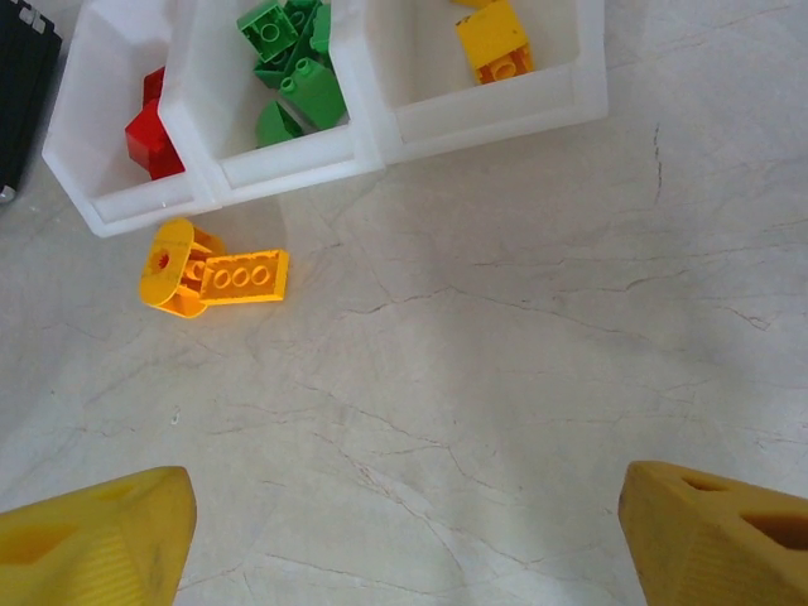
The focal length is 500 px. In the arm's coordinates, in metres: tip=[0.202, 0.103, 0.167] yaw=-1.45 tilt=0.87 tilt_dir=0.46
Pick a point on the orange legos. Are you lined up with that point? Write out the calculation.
Orange legos: at (216, 270)
Where the gripper would land, going straight down: (530, 484)
Gap right in the picture ≈ -0.196 m
Gap up in the picture ≈ 0.141 m
Picture right, in the arm's axes = (cos(yaw), sin(yaw)) = (cos(-1.45), sin(-1.45)) = (0.121, -0.993)
Picture up, in the arm's axes = (-sin(yaw), cos(yaw)) = (0.993, 0.121)
Move = gap right * picture right + gap up * picture up = -0.196 * (0.121, -0.993) + 0.141 * (0.993, 0.121) = (0.116, 0.212) m
Goal = tip + move = (0.202, 0.103) + (0.116, 0.212) = (0.318, 0.315) m
Length of the move = sqrt(0.116^2 + 0.212^2) = 0.242 m
Lined up (within 0.02 m)? 0.242 >= 0.02, so no
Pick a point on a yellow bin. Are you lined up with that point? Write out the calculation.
Yellow bin: at (493, 114)
Where the gripper would land, going straight down: (530, 484)
Gap right in the picture ≈ 0.006 m (measured parallel to the ground, though from here the point appears left of the landing spot)
Gap up in the picture ≈ 0.180 m
Picture right, in the arm's axes = (cos(yaw), sin(yaw)) = (cos(-1.45), sin(-1.45)) = (0.121, -0.993)
Picture up, in the arm's axes = (-sin(yaw), cos(yaw)) = (0.993, 0.121)
Move = gap right * picture right + gap up * picture up = 0.006 * (0.121, -0.993) + 0.180 * (0.993, 0.121) = (0.179, 0.016) m
Goal = tip + move = (0.202, 0.103) + (0.179, 0.016) = (0.381, 0.119) m
Length of the move = sqrt(0.179^2 + 0.016^2) = 0.180 m
Lined up (within 0.02 m)? 0.180 >= 0.02, so no
